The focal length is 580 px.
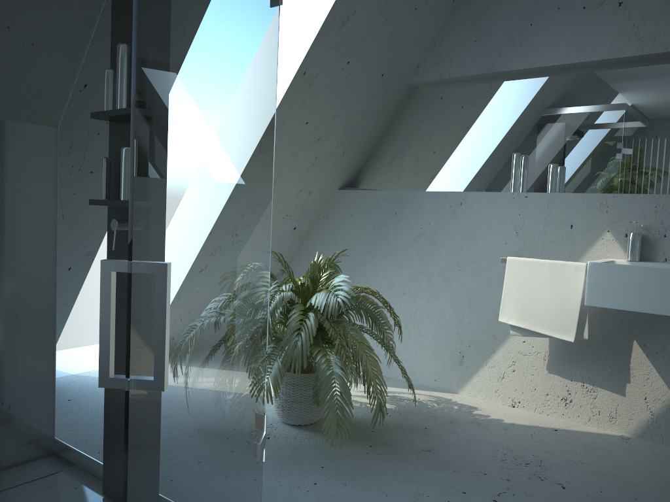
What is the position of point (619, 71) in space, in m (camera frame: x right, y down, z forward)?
(1.49, -0.94, 3.04)

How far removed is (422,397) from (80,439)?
74.3 inches

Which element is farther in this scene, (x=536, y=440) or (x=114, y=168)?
(x=536, y=440)

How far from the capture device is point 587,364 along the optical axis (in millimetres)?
3062

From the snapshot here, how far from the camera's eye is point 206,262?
97cm

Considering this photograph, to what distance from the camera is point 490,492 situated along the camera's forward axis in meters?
2.27

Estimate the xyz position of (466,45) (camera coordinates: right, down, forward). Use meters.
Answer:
(0.78, -1.22, 3.43)

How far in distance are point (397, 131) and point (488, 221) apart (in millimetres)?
934

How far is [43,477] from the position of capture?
7.42 ft

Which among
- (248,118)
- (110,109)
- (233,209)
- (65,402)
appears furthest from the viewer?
(65,402)

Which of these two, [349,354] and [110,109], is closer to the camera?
[110,109]

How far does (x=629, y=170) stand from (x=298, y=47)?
1840 millimetres

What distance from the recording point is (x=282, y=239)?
4038mm

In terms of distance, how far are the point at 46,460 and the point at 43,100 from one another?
1.46 metres

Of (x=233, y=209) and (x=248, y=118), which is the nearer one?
(x=233, y=209)

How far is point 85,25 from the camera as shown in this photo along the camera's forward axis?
216cm

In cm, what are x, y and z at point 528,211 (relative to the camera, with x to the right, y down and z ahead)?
(108, -22, 323)

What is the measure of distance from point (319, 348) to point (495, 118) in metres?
1.82

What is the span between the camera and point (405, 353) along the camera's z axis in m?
3.75

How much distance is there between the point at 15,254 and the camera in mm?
2283

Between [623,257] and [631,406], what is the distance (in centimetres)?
76

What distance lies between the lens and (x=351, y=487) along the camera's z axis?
2263 mm

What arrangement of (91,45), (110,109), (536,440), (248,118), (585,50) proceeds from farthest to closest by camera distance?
1. (585,50)
2. (536,440)
3. (91,45)
4. (110,109)
5. (248,118)
